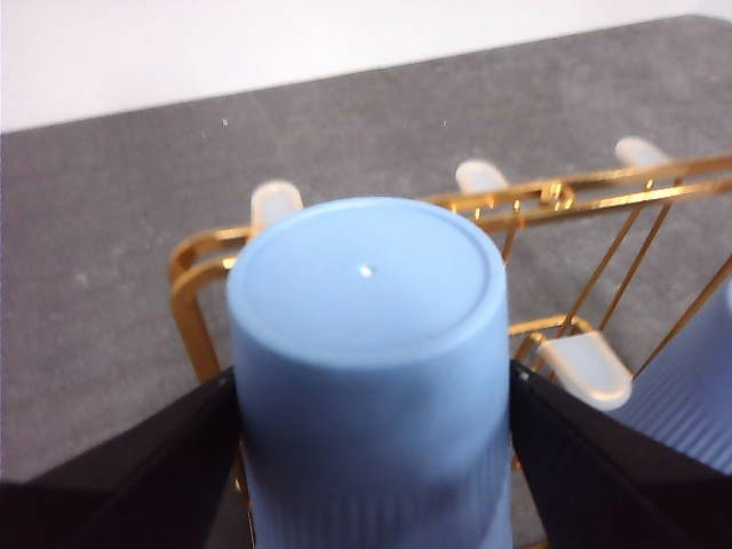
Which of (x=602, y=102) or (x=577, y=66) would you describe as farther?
(x=577, y=66)

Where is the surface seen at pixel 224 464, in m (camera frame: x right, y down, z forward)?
(-0.033, 0.042, 0.116)

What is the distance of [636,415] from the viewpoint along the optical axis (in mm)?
215

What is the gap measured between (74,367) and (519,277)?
1.005ft

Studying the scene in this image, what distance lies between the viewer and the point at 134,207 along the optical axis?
1.398ft

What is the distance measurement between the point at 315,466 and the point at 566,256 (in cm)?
35.6

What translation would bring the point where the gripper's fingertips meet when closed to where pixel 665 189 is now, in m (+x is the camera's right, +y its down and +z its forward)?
(0.095, -0.055, 0.037)

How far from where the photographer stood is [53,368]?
0.319 metres

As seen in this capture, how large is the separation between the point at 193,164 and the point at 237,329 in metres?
0.419

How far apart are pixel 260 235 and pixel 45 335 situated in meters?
0.301

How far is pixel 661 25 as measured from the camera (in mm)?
732

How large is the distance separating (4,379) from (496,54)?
1.981 ft

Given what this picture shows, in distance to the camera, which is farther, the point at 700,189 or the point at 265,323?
the point at 700,189

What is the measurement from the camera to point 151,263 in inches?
15.10

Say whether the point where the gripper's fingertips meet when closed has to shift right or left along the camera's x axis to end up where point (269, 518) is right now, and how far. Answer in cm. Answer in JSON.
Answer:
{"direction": "left", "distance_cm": 2.2}

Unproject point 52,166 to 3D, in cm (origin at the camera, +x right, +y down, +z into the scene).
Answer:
(-28.4, -9.6, 46.0)

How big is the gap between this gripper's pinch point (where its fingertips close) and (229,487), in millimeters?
181

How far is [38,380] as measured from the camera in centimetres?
31.4

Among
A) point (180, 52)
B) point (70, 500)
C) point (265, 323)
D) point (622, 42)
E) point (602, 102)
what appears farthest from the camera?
point (622, 42)

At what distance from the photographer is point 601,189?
169 mm

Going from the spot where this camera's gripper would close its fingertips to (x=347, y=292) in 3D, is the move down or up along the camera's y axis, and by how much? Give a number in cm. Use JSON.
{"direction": "up", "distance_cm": 2.4}

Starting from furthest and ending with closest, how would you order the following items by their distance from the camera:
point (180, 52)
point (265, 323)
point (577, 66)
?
point (577, 66) > point (180, 52) > point (265, 323)

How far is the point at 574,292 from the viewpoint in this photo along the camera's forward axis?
382mm

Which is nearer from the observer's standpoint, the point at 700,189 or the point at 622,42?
the point at 700,189

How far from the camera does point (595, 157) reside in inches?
19.69

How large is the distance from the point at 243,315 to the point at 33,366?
0.300 meters

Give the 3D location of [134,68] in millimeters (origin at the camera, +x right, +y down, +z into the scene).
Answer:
(-218, -188, 474)
